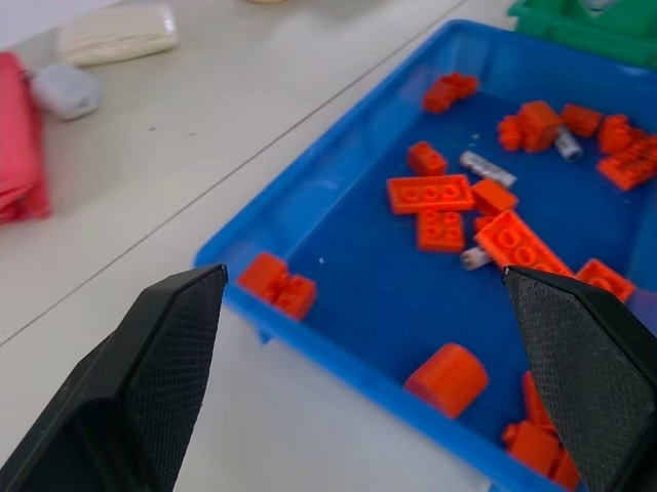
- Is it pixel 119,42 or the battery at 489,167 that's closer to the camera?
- It's the battery at 489,167.
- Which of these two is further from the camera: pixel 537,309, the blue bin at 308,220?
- The blue bin at 308,220, it's more distant.
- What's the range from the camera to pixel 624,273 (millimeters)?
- About 266 millimeters.
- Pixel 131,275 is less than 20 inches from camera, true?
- Yes
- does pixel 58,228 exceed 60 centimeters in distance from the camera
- No
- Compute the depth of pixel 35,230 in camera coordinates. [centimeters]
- Depth: 31.4 centimeters.
